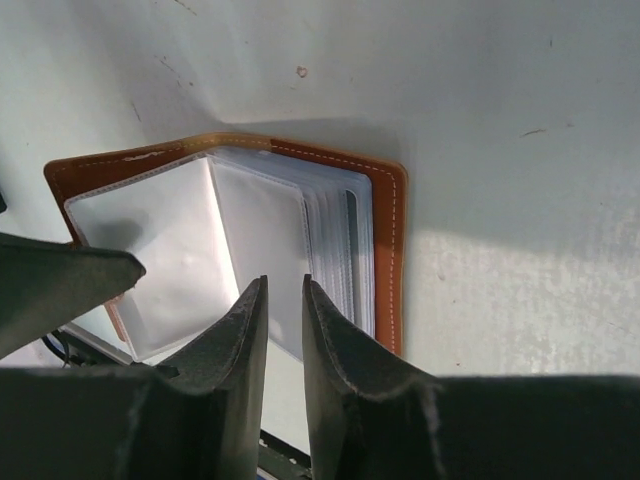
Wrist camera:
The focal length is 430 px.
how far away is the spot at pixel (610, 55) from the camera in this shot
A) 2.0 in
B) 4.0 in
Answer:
B
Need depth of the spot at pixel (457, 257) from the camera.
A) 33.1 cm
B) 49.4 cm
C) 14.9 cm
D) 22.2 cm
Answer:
C
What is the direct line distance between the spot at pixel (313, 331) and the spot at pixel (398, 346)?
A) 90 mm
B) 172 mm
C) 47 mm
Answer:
A
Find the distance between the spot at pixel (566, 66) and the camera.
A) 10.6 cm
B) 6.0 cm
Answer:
A
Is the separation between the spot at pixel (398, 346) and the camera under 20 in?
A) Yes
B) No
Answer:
A
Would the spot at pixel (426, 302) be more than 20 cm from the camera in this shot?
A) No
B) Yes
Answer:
A
